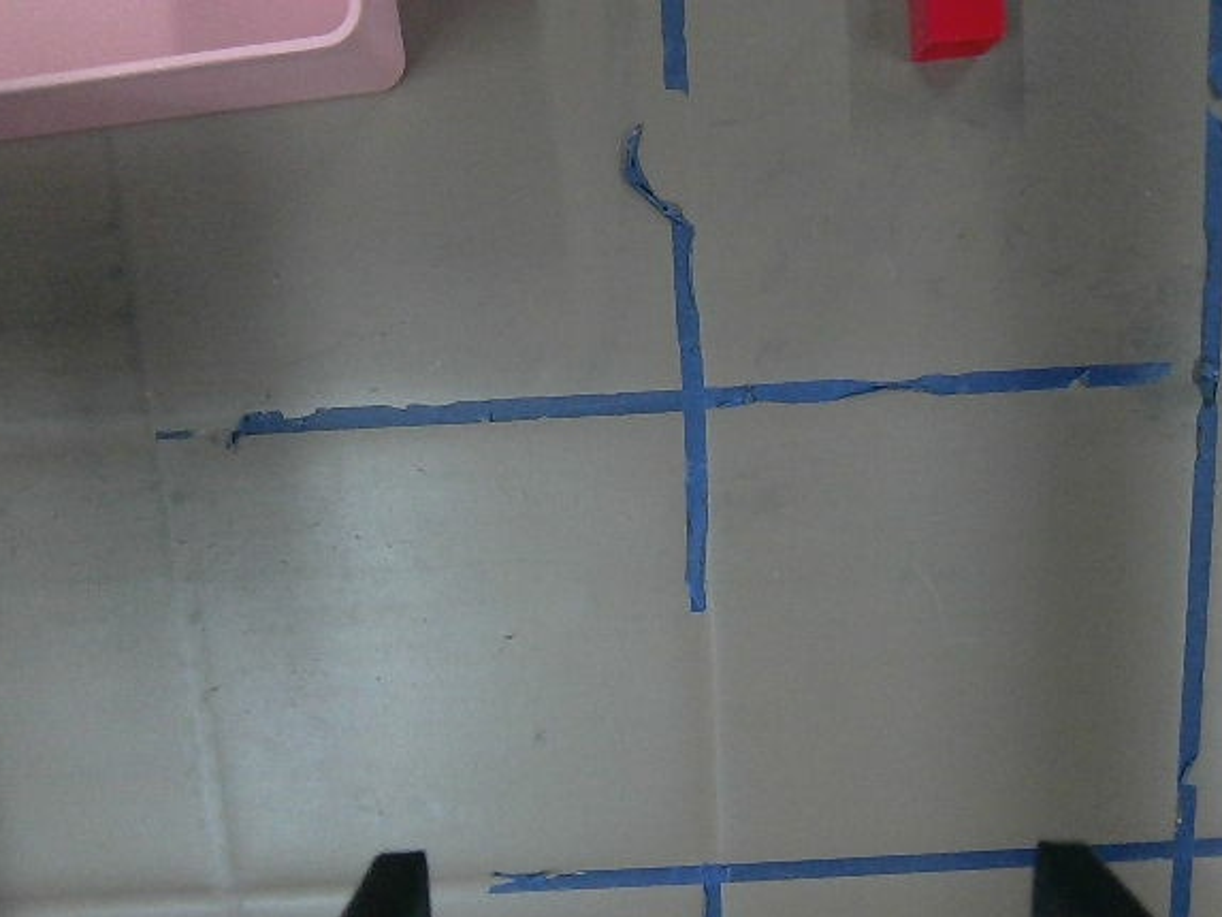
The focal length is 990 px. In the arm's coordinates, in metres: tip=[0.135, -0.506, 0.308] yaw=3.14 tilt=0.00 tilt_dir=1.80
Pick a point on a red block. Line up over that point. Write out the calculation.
Red block: at (958, 37)
Going straight down, the gripper lands at: (679, 557)
Gap right in the picture ≈ 0.118 m
Gap up in the picture ≈ 0.218 m
Picture right, in the arm's axes = (cos(yaw), sin(yaw)) = (cos(3.14), sin(3.14)) = (-1.000, 0.002)
Picture up, in the arm's axes = (-sin(yaw), cos(yaw)) = (-0.002, -1.000)
Move = gap right * picture right + gap up * picture up = 0.118 * (-1.000, 0.002) + 0.218 * (-0.002, -1.000) = (-0.118, -0.218) m
New position = tip + move = (0.135, -0.506) + (-0.118, -0.218) = (0.017, -0.724) m
Length of the move = sqrt((-0.118)^2 + (-0.218)^2) = 0.248 m
Lined up before the move (within 0.02 m)? 0.248 >= 0.02, so no
